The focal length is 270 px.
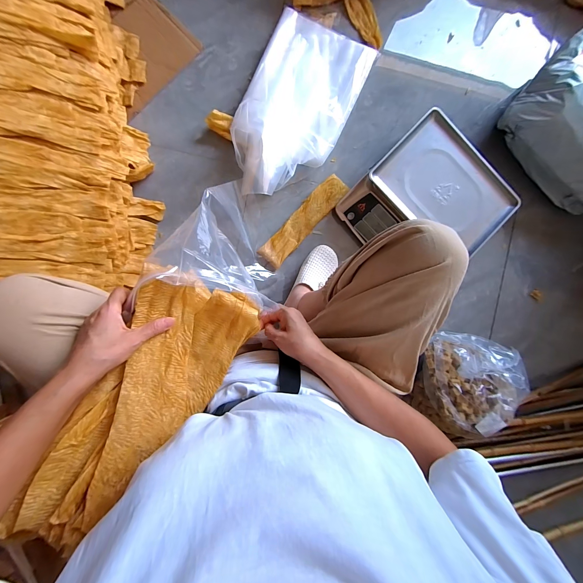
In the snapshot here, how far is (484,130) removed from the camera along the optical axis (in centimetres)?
77.9

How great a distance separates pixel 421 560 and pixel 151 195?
2.666 feet

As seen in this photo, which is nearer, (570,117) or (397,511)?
(397,511)

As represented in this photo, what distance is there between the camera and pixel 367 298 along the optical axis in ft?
1.28

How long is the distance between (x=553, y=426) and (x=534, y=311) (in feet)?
1.12

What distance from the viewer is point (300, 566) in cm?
16.4

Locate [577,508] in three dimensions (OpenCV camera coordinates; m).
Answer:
(0.825, 0.627, 0.766)

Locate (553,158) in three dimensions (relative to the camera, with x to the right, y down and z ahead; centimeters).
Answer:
(67.6, -34.4, 68.5)

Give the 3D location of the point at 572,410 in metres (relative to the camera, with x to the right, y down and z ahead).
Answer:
(0.826, 0.349, 0.781)

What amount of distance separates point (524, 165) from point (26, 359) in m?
1.13

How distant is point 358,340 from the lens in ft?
1.32

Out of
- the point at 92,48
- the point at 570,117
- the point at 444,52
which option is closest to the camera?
the point at 92,48

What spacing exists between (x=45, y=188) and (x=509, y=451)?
131.9cm

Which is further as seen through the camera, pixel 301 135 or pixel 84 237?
pixel 301 135

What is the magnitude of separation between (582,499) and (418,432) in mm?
912

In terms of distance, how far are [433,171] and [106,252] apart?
806mm

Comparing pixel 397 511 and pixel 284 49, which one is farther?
pixel 284 49

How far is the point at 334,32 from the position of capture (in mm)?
702

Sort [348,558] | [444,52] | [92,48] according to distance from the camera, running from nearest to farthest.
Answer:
1. [348,558]
2. [92,48]
3. [444,52]

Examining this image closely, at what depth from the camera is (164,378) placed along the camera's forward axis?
35.4 cm

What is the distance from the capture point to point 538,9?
776 millimetres

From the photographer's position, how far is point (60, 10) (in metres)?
0.52

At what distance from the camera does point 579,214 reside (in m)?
0.76
